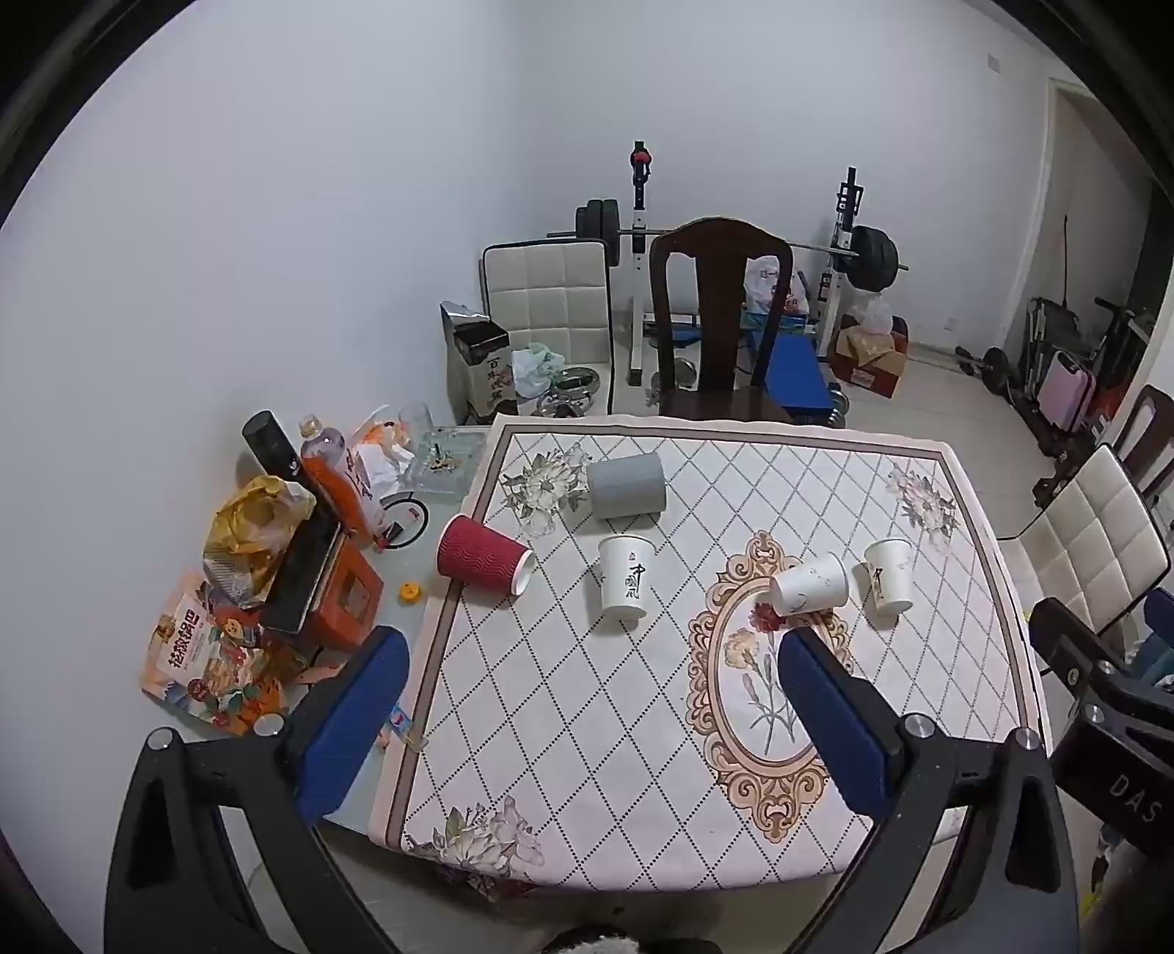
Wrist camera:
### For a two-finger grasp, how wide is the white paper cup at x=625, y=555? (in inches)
about 2.1 in

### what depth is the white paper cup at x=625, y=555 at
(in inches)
about 21.0 in

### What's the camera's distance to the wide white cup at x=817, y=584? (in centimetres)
about 48.9 cm

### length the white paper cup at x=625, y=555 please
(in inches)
about 4.1 in

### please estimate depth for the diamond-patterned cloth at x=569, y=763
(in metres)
about 0.432 m

